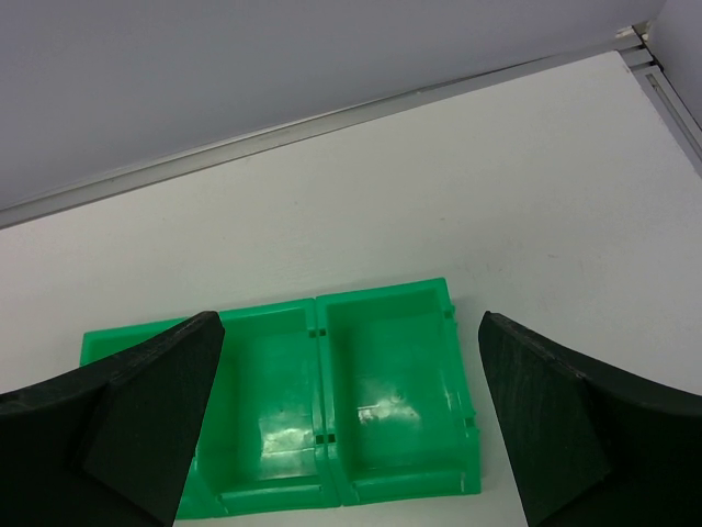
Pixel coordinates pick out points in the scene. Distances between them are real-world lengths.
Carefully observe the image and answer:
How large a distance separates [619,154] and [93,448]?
0.564m

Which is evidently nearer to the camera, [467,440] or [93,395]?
[93,395]

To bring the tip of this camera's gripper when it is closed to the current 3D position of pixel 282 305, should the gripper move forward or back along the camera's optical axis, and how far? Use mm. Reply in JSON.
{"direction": "forward", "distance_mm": 254}

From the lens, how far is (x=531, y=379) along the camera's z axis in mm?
104

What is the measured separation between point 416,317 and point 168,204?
0.358m

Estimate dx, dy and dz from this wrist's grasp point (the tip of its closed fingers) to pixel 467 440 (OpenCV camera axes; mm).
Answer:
(95, 120, 188)

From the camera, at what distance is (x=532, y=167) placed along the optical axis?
1.638 feet

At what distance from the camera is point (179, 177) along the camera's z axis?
23.16 inches

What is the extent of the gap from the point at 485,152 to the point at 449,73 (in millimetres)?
130

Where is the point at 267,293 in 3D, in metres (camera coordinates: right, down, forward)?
(-0.092, 0.037, 0.499)

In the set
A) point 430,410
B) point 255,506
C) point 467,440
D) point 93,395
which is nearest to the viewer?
point 93,395

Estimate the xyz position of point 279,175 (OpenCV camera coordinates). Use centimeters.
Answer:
(-8.8, -11.2, 55.9)

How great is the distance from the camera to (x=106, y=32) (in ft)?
1.415

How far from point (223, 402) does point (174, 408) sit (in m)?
0.333

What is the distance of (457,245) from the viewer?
47.9cm

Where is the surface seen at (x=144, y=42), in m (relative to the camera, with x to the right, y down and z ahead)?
(-0.213, -0.230, 0.449)

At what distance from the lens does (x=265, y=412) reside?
1.460ft

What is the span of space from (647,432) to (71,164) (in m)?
0.689

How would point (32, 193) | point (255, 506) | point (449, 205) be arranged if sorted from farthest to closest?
point (32, 193), point (449, 205), point (255, 506)

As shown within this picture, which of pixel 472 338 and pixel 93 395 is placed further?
pixel 472 338

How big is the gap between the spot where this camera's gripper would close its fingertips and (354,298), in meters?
0.246

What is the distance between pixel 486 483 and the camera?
38.9 centimetres

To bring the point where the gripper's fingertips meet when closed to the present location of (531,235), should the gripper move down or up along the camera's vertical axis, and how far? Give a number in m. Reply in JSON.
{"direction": "up", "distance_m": 0.049}

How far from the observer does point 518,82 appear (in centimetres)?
54.8

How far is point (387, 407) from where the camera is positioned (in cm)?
42.6

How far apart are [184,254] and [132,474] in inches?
18.77

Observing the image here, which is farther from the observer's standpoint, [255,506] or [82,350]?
[82,350]
